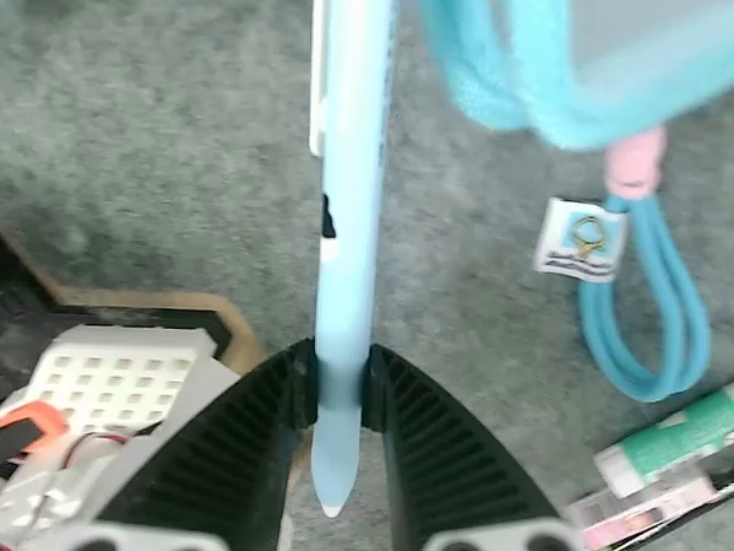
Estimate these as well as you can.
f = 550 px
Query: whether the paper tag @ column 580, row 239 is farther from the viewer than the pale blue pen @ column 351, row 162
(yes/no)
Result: yes
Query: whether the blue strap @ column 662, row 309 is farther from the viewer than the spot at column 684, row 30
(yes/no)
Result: yes
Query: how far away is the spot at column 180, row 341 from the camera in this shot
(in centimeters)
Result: That's 20.3cm.
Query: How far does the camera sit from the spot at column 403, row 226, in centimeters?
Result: Roughly 20.0cm from the viewpoint.
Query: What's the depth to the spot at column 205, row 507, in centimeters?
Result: 8.4cm from the camera.
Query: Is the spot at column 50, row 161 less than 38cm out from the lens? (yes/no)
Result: yes
